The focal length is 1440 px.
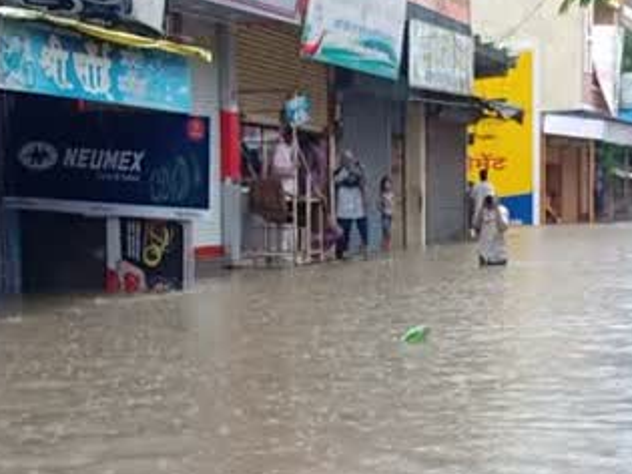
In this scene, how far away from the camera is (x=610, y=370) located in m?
10.1

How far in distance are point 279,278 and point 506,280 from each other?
310 cm

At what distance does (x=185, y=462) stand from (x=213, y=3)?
42.9 feet

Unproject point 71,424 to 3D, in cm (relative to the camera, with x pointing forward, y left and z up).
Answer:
(810, 137, -105)

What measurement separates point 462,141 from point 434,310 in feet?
68.7

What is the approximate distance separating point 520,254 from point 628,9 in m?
37.5

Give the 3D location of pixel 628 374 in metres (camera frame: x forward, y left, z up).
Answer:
(9.93, -2.19, -0.96)

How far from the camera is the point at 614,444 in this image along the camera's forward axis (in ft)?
24.0

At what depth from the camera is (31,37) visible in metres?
13.8

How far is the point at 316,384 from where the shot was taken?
9638 millimetres

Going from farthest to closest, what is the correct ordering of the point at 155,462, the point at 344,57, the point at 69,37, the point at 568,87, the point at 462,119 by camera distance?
the point at 568,87
the point at 462,119
the point at 344,57
the point at 69,37
the point at 155,462

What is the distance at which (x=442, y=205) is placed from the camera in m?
33.8

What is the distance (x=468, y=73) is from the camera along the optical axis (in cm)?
3092

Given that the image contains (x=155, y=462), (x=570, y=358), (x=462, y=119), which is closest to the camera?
(x=155, y=462)

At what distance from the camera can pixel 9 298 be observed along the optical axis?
651 inches

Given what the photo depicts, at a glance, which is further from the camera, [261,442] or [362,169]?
[362,169]

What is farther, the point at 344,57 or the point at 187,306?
the point at 344,57

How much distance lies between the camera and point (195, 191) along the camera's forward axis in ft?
55.3

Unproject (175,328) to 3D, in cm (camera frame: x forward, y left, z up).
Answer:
(1331, 129, -84)

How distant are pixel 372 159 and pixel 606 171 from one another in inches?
1007

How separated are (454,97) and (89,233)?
48.8ft

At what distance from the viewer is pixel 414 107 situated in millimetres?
31001

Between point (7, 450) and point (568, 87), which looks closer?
point (7, 450)
